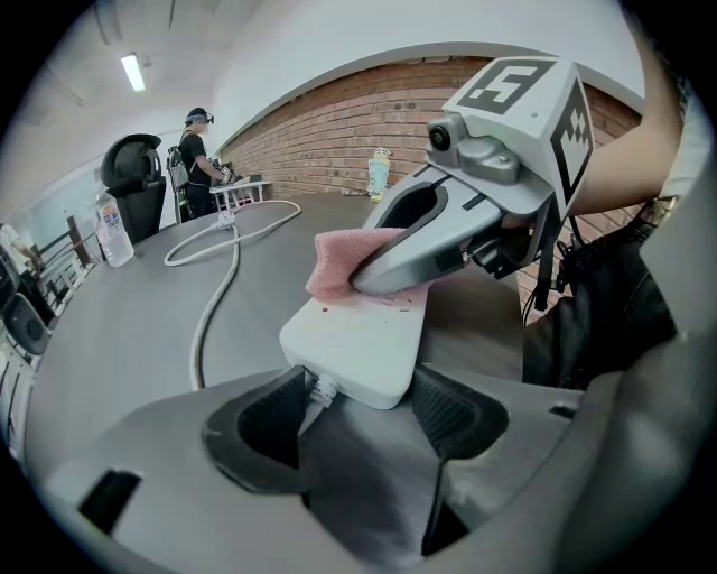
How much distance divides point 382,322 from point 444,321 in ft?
0.292

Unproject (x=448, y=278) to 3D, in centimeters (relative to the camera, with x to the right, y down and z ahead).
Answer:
(12.6, -0.9, 21.9)

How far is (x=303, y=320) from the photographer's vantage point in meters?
0.109

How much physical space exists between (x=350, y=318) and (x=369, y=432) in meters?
0.070

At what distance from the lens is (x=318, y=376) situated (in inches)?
3.66

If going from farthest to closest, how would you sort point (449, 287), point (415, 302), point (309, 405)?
point (449, 287) > point (415, 302) > point (309, 405)

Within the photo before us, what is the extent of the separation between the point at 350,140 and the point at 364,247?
1.072m

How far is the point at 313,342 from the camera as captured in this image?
0.100 m

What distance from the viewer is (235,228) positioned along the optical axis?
314mm

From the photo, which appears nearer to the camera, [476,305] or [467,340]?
[467,340]

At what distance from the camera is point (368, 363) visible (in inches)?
3.52

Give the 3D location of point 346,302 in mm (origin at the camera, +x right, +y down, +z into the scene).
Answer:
(-9, 13, 123)

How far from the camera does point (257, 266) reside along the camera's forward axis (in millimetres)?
211

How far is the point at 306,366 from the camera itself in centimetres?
9.9

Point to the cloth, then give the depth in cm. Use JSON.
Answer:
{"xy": [343, 259], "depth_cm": 10.5}

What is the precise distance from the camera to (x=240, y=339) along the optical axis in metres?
0.122

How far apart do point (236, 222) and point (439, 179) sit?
46.3cm

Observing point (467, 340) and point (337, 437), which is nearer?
point (337, 437)
